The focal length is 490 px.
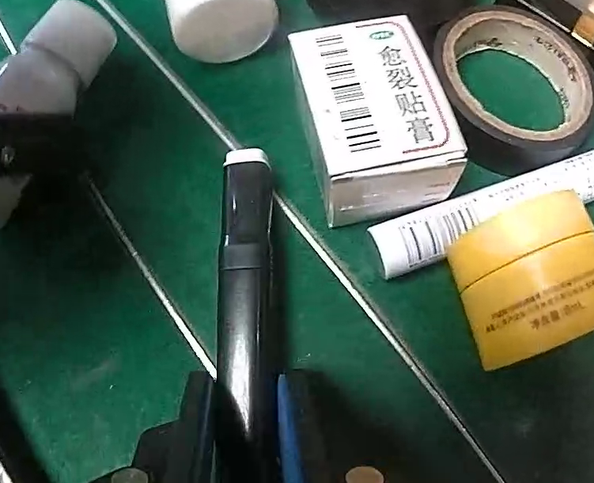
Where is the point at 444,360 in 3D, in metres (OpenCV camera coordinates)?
(0.041, 0.032, 0.126)

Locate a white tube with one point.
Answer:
(538, 184)

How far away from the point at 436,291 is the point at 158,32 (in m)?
0.138

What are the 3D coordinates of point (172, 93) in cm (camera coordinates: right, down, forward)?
(-4.3, -5.2, 16.1)

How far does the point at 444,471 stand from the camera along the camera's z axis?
0.383 feet

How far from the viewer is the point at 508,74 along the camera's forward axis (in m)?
0.150

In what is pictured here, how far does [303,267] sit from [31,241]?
0.092 meters

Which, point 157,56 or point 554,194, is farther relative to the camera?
point 157,56

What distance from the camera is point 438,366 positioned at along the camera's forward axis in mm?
126

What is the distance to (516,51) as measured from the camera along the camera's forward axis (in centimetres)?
14.8

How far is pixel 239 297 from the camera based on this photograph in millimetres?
122

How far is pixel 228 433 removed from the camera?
11.1cm

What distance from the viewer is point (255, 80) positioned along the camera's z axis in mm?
159

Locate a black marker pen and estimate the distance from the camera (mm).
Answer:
(244, 326), 120 mm

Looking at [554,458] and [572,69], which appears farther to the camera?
[572,69]

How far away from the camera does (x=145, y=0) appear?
0.179 m

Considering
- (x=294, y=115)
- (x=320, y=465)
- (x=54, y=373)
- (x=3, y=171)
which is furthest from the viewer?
(x=294, y=115)

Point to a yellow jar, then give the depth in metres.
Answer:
(533, 275), 0.094 metres

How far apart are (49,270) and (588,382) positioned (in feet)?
0.560

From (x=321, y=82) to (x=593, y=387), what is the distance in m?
0.115
